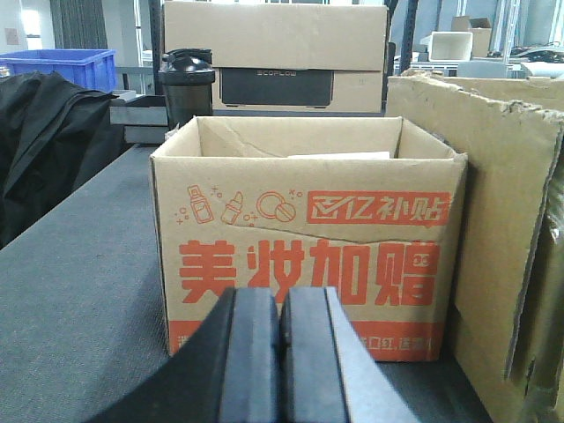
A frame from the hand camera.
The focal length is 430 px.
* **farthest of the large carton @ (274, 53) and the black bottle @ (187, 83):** large carton
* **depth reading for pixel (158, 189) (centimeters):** 27
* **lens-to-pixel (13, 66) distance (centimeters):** 120
